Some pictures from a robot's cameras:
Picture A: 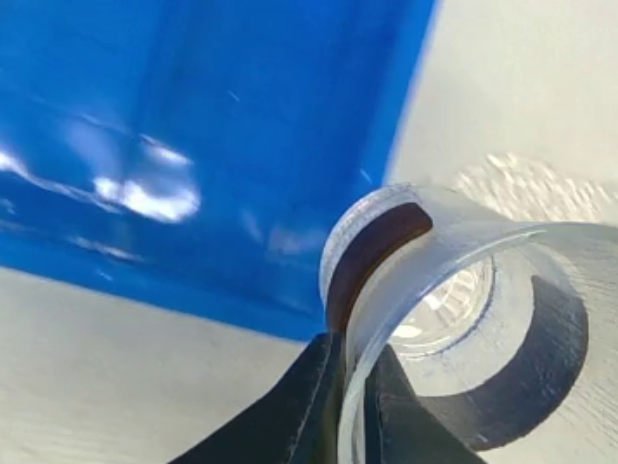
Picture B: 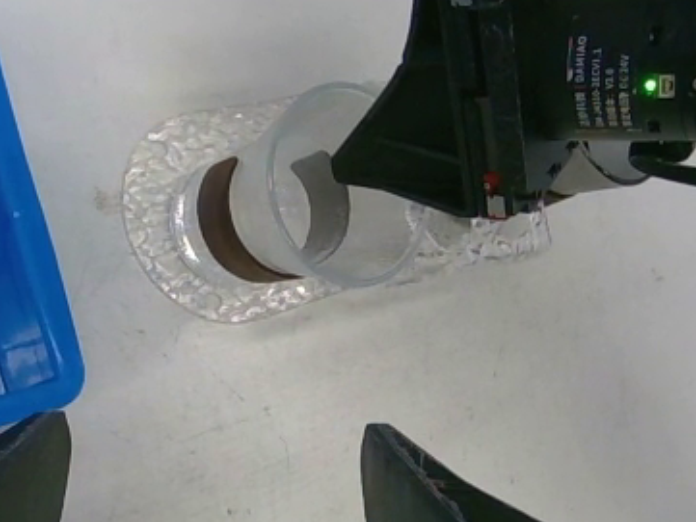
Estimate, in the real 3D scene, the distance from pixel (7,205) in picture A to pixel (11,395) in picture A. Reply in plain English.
The Euclidean distance from pixel (7,205) in picture A to pixel (11,395) in picture A measures 84 mm.
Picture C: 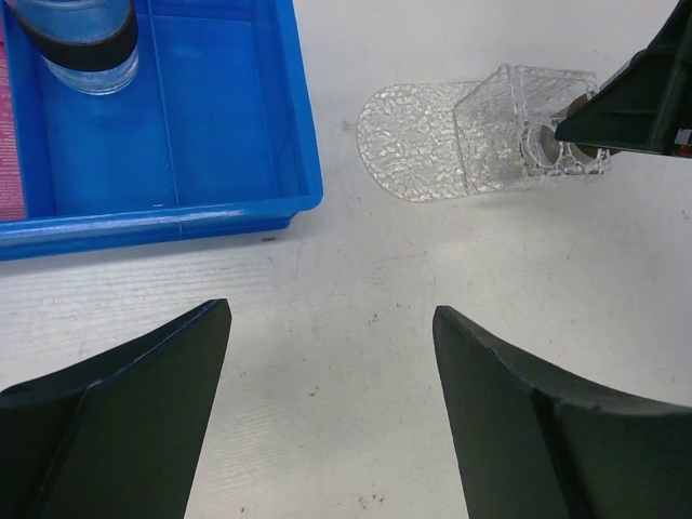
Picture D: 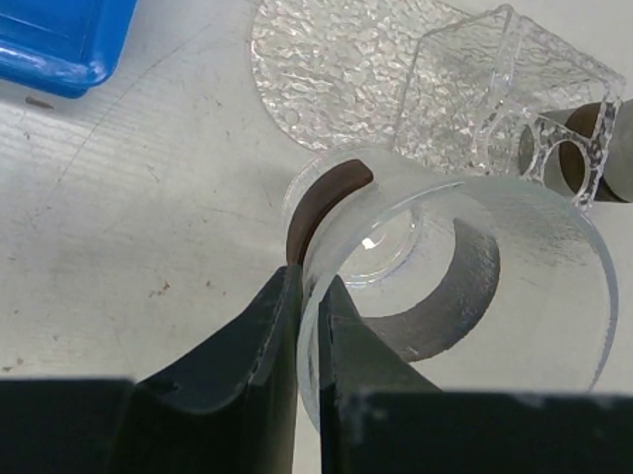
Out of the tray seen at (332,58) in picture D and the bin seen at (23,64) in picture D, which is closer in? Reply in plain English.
Weighing the tray seen at (332,58) in picture D against the bin seen at (23,64) in picture D for camera distance, the nearer is the bin.
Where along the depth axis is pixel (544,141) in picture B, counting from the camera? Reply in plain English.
The distance between the lens and pixel (544,141) in picture B is 284 mm.
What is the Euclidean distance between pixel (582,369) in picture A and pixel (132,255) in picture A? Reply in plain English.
The real-world distance between pixel (582,369) in picture A and pixel (132,255) in picture A is approximately 220 mm.
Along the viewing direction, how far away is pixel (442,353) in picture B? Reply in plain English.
Seen from the camera, pixel (442,353) in picture B lies at a depth of 483 mm.
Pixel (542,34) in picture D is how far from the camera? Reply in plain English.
Seen from the camera, pixel (542,34) in picture D lies at a depth of 295 mm.
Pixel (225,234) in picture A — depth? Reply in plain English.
Pixel (225,234) in picture A has a depth from the camera of 338 mm.
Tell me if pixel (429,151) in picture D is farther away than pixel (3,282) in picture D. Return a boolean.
True
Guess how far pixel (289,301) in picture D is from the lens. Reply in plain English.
The distance from the camera to pixel (289,301) in picture D comes out to 116 mm.
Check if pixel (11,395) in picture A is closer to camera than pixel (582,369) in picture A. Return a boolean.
False
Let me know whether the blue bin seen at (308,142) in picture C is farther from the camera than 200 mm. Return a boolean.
True
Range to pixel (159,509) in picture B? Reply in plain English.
Pixel (159,509) in picture B sits 347 mm from the camera.
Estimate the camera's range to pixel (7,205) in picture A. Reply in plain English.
Looking through the camera, pixel (7,205) in picture A is about 306 mm away.
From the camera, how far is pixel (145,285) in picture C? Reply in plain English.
Pixel (145,285) in picture C sits 316 mm from the camera.
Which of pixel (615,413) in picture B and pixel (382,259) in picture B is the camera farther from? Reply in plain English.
Of pixel (615,413) in picture B and pixel (382,259) in picture B, the one sitting further away is pixel (615,413) in picture B.
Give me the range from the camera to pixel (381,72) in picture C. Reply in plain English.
The estimated depth of pixel (381,72) in picture C from the camera is 407 mm.
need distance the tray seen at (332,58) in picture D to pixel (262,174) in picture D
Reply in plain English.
Between the tray seen at (332,58) in picture D and pixel (262,174) in picture D, the distance is 83 mm.
